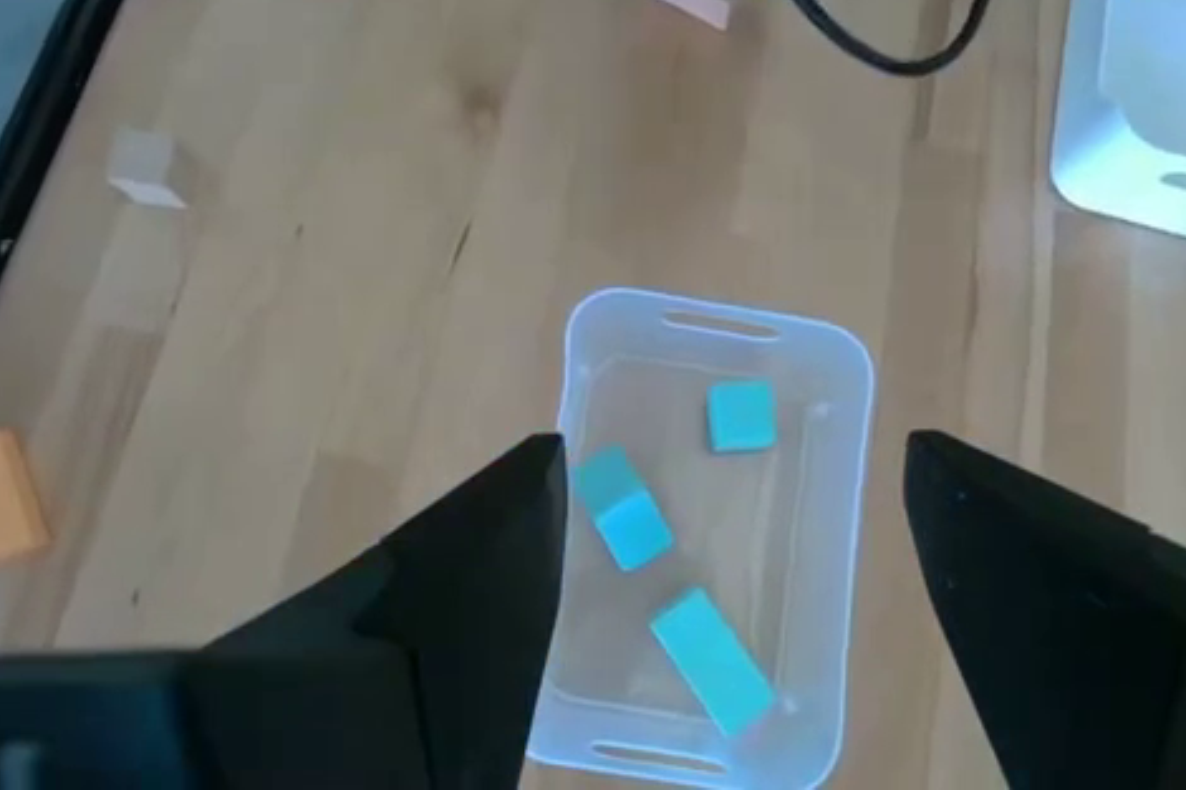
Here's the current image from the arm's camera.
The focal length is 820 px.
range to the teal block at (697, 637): 372 mm.
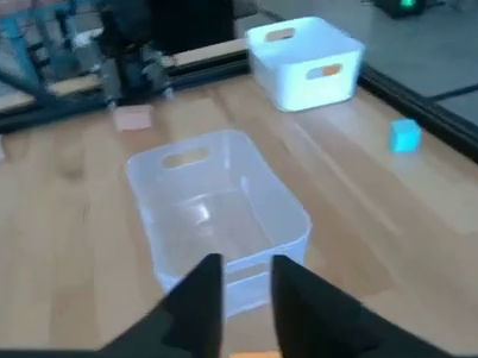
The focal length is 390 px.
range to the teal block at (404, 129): 501 mm.
